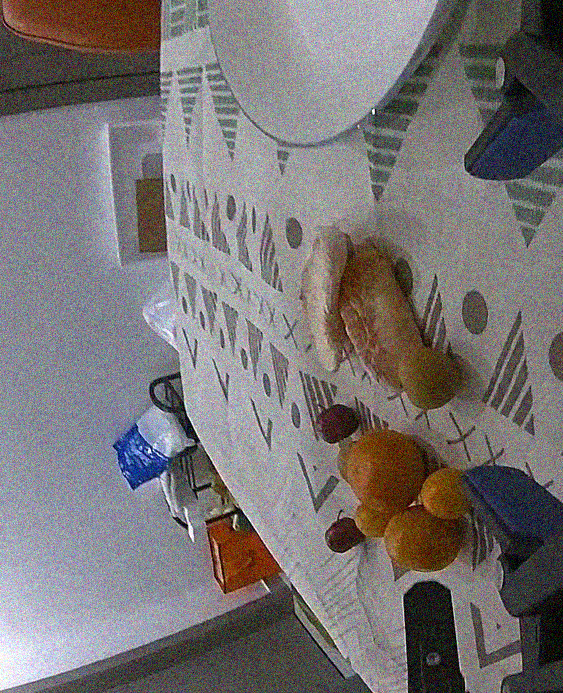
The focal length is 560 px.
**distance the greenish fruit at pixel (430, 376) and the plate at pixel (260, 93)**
0.17 meters.

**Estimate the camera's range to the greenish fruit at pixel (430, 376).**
0.24 meters.

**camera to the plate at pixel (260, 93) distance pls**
0.27 meters.

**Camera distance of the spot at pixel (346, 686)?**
1.46 meters.

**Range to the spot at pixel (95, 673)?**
2.32 meters.

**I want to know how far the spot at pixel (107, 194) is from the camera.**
1.68 meters.

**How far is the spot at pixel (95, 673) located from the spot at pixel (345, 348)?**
2.74 meters.

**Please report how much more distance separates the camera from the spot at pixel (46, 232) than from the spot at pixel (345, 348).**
1.31 meters.

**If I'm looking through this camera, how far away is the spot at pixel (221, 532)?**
2.48 meters.

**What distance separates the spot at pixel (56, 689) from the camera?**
2.24 meters.

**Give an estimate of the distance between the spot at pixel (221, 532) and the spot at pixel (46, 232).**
1.53 meters.

